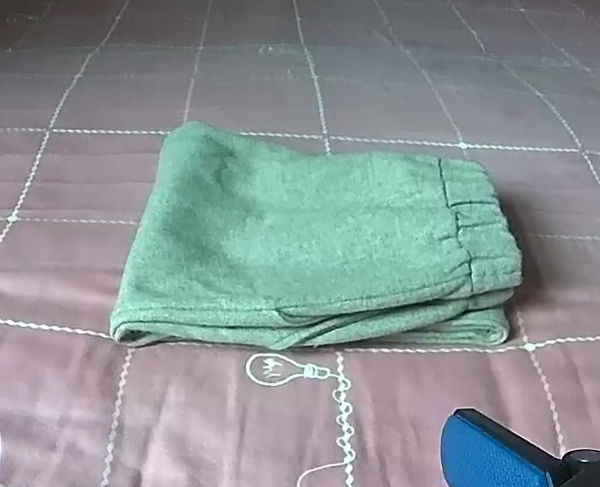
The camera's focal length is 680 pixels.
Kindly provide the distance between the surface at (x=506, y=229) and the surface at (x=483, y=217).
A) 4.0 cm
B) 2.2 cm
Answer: B) 2.2 cm
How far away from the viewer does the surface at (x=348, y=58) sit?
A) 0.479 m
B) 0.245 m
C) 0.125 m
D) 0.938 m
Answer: D) 0.938 m
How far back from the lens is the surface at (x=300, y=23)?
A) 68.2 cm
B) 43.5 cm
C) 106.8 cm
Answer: C) 106.8 cm
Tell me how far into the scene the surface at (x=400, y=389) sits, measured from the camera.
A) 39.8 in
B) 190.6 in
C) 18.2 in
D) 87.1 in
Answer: C) 18.2 in
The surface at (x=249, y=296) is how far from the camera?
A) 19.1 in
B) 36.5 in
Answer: A) 19.1 in
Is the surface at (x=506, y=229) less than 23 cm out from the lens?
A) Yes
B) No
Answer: B) No
